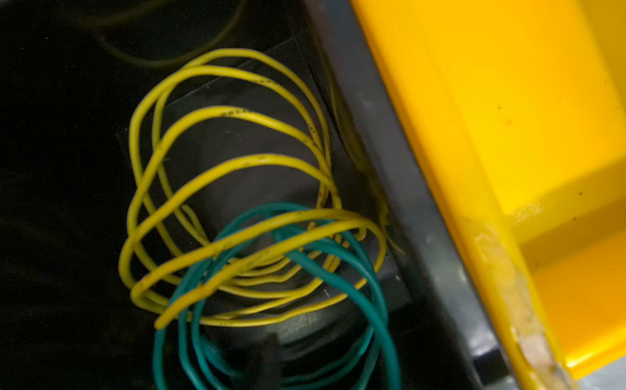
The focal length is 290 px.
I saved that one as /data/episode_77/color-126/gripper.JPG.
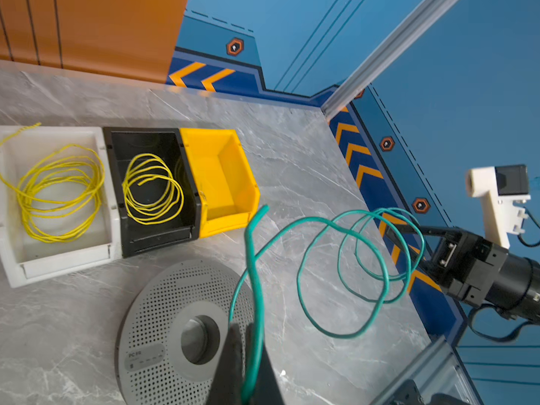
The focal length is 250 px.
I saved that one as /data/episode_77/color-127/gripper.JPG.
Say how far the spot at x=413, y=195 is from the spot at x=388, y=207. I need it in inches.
3
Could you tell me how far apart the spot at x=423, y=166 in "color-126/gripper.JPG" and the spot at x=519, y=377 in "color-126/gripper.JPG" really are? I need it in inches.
2
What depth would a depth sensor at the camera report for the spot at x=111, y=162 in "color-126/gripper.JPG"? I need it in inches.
5
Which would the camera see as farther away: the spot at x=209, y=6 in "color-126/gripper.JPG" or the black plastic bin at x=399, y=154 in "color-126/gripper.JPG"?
spot at x=209, y=6 in "color-126/gripper.JPG"
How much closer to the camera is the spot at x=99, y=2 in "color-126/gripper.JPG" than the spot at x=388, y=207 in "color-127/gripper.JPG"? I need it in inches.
30
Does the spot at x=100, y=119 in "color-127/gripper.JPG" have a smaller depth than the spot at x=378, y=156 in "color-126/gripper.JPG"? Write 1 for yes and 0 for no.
0
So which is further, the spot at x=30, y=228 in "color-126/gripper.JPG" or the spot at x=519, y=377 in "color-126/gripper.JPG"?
spot at x=30, y=228 in "color-126/gripper.JPG"
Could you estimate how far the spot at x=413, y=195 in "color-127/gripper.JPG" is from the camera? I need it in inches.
31
